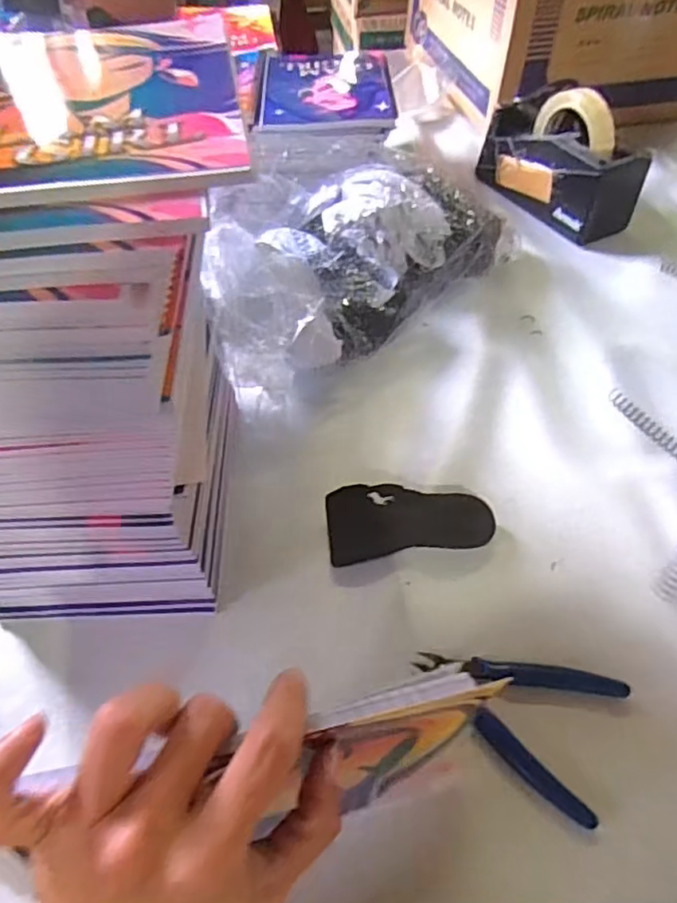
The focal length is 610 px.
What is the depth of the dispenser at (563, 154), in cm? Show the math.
Opposite edges: (496, 109), (636, 204)
True size across the view ≈ 19.7 cm
Apparent size = √((636 − 496)² + (204 − 109)²) = 169 px
Distance from the camera = focal length × true size / apparent size = 610 × 19.7 / 169 = 71.1 cm
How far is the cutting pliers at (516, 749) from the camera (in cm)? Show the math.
Opposite edges: (424, 653), (612, 698)
True size across the view ≈ 11.7 cm
Apparent size = √((612 − 424)² + (698 − 653)²) = 193 px
Distance from the camera = focal length × true size / apparent size = 610 × 11.7 / 193 = 37.0 cm
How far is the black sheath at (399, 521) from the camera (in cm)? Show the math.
Opposite edges: (327, 530), (490, 507)
True size across the view ≈ 12.3 cm
Apparent size = √((490 − 327)² + (530 − 507)²) = 165 px
Distance from the camera = focal length × true size / apparent size = 610 × 12.3 / 165 = 45.5 cm
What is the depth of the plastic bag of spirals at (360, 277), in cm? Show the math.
Opposite edges: (201, 257), (509, 257)
True size across the view ≈ 28.4 cm
Apparent size = 509 − 201 = 308 px
Distance from the camera = focal length × true size / apparent size = 610 × 28.4 / 308 = 56.2 cm
